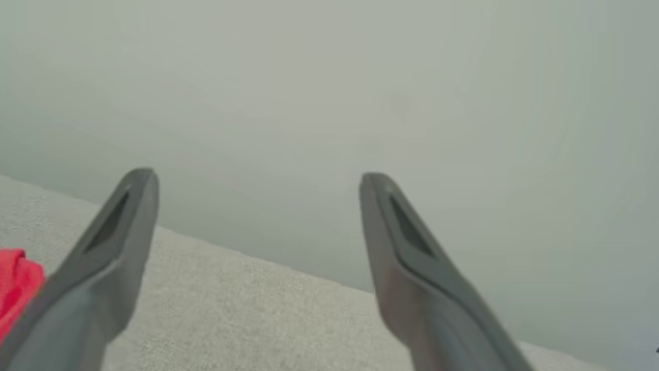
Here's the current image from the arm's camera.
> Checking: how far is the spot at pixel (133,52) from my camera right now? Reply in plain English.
Estimated at 58.2cm.
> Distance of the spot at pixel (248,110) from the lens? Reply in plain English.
About 59.2cm.
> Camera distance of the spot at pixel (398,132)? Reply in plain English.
57.3cm from the camera.
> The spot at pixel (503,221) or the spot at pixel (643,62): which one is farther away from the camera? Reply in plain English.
I'd go with the spot at pixel (503,221).
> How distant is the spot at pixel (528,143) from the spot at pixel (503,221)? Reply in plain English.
Somewhere around 9.6cm.
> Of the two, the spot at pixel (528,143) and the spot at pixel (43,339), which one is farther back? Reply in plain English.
That would be the spot at pixel (528,143).
